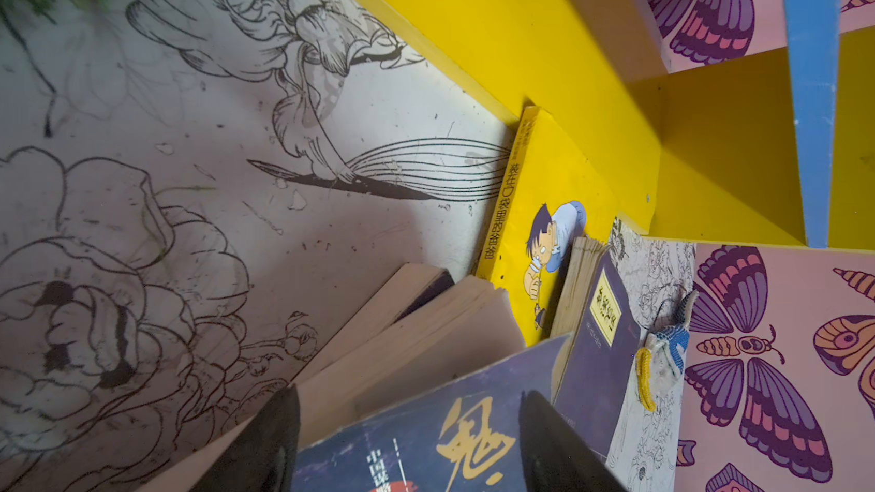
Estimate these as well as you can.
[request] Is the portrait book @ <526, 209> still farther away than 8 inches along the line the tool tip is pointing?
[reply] nope
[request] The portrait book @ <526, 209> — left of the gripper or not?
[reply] nope
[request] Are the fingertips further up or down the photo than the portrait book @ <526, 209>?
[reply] down
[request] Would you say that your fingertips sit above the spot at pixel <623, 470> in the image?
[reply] yep
